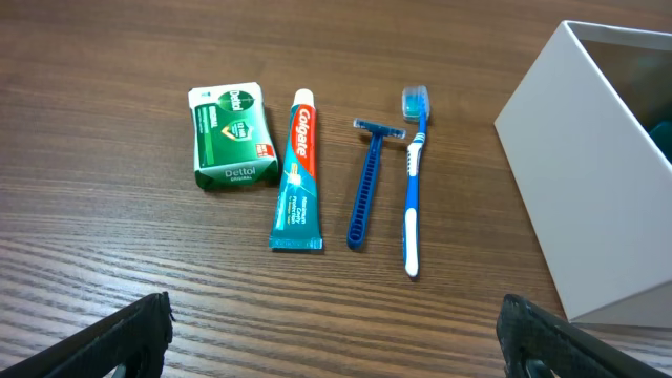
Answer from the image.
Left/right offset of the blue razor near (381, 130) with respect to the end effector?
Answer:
It's 37 mm right.
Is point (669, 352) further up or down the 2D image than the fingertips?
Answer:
Point (669, 352) is further down in the 2D image.
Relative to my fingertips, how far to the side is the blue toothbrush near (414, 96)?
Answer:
73 mm right to line up with the blue toothbrush near (414, 96).
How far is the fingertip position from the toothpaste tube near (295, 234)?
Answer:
The fingertips are 132 mm from the toothpaste tube near (295, 234).
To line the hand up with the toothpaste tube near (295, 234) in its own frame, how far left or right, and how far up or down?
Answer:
The sideways and vertical offset from the gripper's axis to the toothpaste tube near (295, 234) is 27 mm left and 53 mm down.
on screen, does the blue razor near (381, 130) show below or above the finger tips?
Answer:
In the camera image, the blue razor near (381, 130) is above the finger tips.
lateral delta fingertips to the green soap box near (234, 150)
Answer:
70 mm left, approximately.
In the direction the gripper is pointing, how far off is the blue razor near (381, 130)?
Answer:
About 206 mm, forward only.
